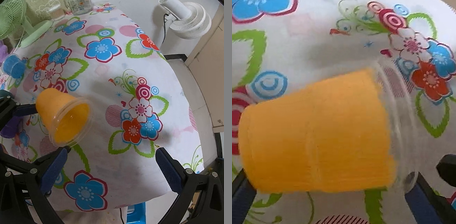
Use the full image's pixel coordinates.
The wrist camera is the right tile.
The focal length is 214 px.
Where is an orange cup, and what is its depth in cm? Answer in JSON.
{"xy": [316, 136], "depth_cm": 8.9}
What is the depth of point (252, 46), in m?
0.169
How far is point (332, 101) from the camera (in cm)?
9.2
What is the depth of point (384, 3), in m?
0.197
